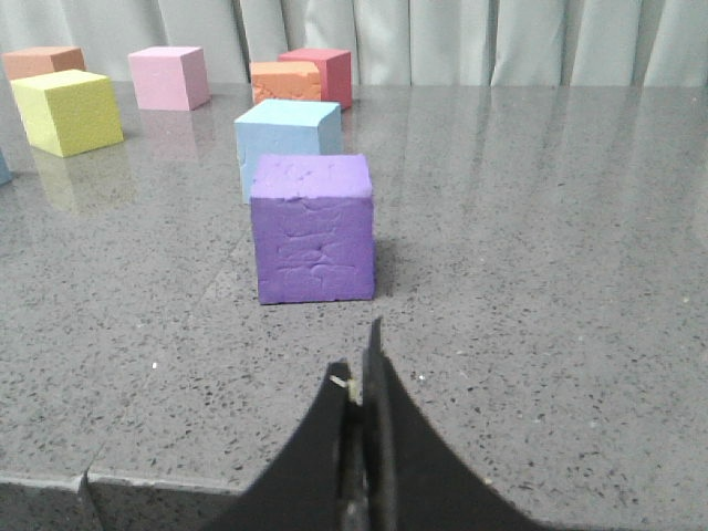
measured depth of the smoother block near <279, 126>:
36.1 cm
the purple cube near <311, 199> grip opening:
5.6 cm
depth to the purple cube near <311, 199>:
25.4 cm
the purple cube near <311, 199> size along longest axis:
7.9 cm
